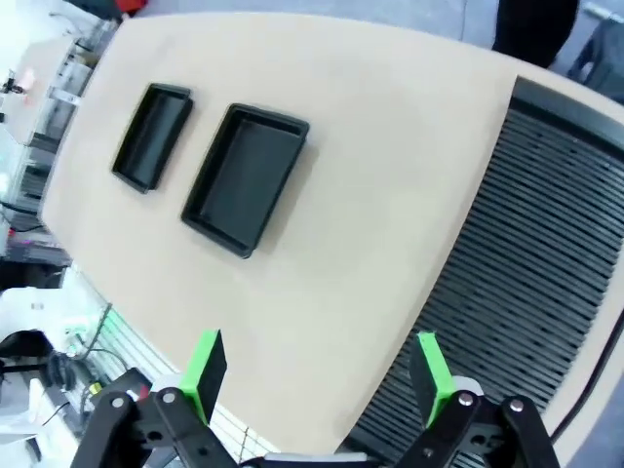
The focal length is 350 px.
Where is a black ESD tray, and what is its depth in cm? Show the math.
Pixel: (254, 150)
Edges: (213, 240), (272, 112)
Apparent size = sqrt((272 - 213)^2 + (240 - 112)^2) = 141 px
True size ≈ 19.0 cm
Distance = focal length * true size / apparent size = 350 * 19.0 / 141 = 47.2 cm
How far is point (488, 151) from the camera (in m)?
0.357
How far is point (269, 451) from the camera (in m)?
0.561
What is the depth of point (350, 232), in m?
0.414
